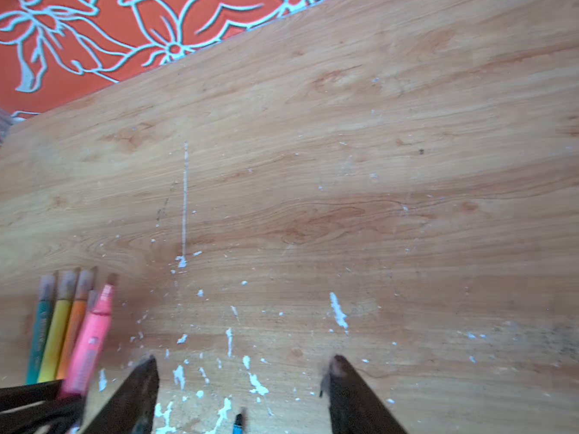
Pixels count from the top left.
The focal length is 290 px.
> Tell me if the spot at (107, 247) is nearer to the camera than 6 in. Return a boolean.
False
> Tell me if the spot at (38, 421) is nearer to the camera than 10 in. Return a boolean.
True
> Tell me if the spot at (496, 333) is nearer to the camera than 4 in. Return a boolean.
False
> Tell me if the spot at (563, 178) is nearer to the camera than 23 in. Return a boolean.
True
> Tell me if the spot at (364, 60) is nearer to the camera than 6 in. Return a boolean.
False
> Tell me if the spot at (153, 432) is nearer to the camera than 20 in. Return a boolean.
True
